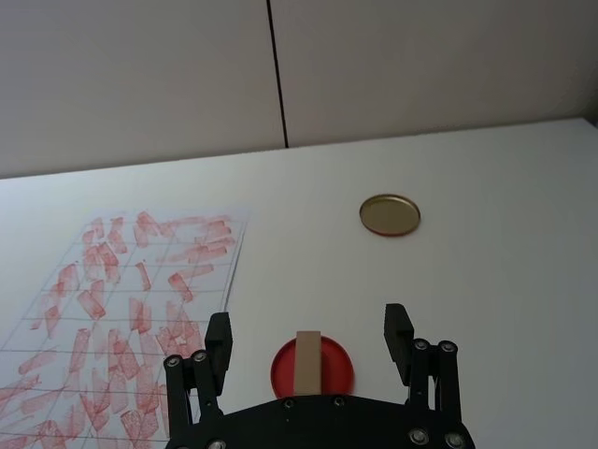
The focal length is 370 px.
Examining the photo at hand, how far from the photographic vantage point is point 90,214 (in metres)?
0.457

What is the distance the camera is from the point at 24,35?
41.4 centimetres

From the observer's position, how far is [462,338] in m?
0.299

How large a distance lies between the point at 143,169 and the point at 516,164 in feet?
1.630

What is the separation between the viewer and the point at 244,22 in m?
0.418

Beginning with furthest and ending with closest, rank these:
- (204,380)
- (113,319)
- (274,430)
(113,319), (204,380), (274,430)

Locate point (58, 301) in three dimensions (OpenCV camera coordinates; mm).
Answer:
(-237, 76, 361)

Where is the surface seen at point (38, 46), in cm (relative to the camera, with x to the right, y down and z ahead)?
(-30.0, -20.7, 42.3)

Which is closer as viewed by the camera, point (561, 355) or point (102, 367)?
point (561, 355)

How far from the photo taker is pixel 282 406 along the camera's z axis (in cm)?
11.7

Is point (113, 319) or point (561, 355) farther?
point (113, 319)

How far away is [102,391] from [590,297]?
1.362ft

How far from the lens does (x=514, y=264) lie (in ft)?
1.141

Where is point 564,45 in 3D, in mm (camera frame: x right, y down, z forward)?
(334, -223, 455)

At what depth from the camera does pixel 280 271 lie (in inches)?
14.41

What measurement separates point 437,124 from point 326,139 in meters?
0.160

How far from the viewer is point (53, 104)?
1.544ft

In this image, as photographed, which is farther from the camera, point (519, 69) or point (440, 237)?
point (519, 69)

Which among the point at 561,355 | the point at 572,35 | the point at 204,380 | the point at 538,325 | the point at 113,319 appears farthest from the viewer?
the point at 572,35

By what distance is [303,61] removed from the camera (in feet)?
1.481

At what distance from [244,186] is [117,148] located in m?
0.205

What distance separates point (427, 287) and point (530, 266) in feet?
0.335

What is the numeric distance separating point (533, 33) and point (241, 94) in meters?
0.367
